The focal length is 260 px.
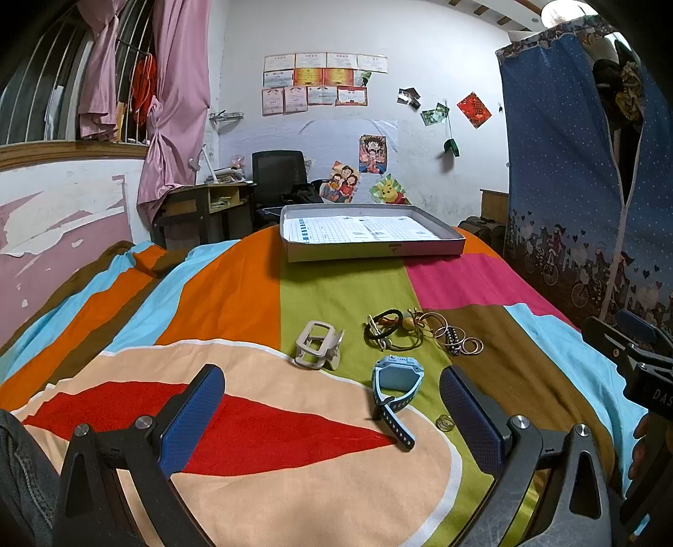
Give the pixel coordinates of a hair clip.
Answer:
(318, 345)

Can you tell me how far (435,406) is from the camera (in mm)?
240

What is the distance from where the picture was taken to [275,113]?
74.17 inches

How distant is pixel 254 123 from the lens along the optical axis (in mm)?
1905

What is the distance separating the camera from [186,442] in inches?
2.68

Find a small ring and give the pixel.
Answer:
(445,422)

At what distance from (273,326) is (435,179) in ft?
7.900

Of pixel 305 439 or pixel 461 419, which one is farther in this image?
pixel 305 439

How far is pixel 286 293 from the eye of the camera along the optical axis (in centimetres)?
40.3

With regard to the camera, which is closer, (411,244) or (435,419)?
(435,419)

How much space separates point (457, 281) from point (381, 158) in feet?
6.848

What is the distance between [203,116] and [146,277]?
1432 millimetres

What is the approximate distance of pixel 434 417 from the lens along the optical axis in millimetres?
227

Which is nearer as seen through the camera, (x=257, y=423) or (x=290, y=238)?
(x=257, y=423)

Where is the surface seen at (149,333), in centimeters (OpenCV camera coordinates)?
(-29.5, 6.5, 33.9)

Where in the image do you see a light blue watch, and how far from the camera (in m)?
(396, 375), 0.265 m

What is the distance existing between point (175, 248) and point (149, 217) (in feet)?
0.774

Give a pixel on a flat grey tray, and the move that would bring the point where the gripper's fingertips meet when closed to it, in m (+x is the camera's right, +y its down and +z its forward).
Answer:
[374,248], offset (0.071, -0.109, 0.294)

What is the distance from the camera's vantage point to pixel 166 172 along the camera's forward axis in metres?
1.080

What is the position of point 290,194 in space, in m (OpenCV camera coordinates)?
(-0.312, -0.726, 1.784)

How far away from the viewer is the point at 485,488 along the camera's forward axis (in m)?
0.141
